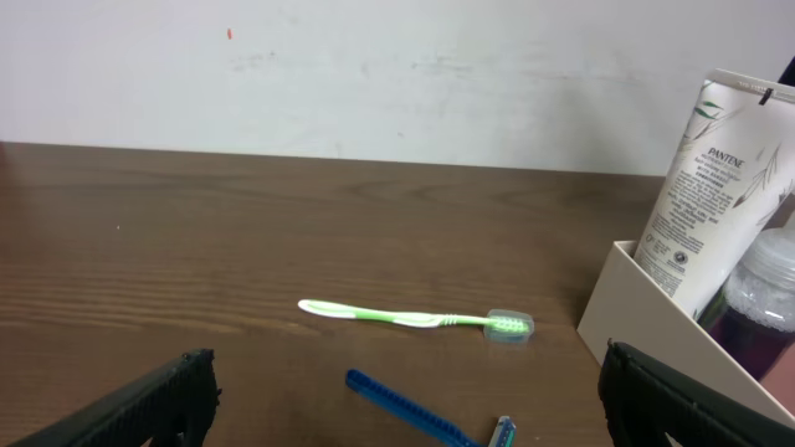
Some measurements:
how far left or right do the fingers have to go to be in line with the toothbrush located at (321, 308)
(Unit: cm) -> left by 6.7
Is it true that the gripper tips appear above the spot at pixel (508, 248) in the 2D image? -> no
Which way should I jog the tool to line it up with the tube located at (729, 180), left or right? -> right
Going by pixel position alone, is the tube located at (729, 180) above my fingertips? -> yes
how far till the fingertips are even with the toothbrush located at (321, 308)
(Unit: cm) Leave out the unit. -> 20.4
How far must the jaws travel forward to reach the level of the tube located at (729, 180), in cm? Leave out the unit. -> 13.2
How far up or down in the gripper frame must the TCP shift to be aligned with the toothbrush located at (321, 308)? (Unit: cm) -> down by 14.2
